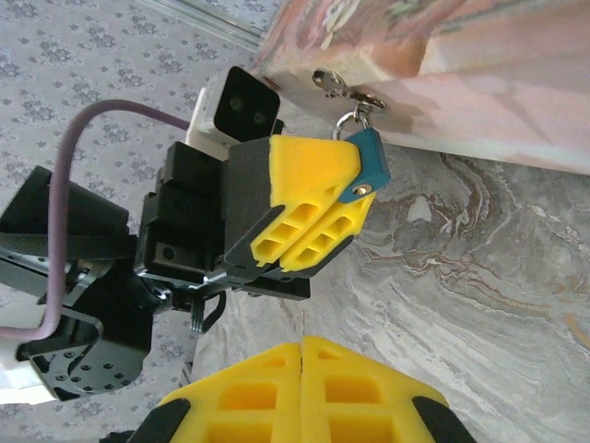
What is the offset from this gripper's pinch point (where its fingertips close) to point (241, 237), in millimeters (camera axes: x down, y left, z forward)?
(-29, 24, 58)

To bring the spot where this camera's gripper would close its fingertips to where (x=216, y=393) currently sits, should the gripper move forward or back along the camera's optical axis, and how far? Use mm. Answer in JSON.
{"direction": "back", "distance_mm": 27}

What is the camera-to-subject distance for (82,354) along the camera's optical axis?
23.5 cm

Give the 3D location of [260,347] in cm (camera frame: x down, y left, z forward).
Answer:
(14.6, 4.2, 41.9)

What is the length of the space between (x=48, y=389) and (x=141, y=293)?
0.331 feet

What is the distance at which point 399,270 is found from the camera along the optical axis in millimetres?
243

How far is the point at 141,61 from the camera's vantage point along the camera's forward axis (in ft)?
2.38

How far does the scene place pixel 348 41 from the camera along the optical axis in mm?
137

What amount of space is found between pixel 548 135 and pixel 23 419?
0.84m

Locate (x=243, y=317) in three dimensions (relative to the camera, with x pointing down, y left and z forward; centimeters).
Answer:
(12.9, 7.1, 49.0)

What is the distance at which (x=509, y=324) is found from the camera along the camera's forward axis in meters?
0.17

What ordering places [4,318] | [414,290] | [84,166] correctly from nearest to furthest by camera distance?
[414,290]
[4,318]
[84,166]

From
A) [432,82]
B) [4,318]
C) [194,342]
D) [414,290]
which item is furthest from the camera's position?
[194,342]

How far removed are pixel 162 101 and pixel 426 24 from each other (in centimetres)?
73.7

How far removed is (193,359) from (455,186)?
697 millimetres

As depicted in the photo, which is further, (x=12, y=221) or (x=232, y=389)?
(x=12, y=221)

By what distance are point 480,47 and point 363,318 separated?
207 mm

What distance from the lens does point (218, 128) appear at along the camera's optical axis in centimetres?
20.3

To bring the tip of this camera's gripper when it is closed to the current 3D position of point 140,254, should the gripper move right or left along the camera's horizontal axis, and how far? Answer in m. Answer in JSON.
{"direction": "left", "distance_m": 0.073}

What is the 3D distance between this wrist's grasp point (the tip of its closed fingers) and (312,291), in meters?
0.25

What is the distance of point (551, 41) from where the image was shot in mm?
80

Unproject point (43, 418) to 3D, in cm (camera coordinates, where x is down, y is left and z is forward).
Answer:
(34.9, 44.9, 63.5)

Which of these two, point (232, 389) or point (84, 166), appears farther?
point (84, 166)

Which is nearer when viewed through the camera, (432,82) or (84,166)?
(432,82)

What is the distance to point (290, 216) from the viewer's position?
0.15 m

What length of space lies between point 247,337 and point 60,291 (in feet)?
0.99

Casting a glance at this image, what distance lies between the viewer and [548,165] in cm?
14.2
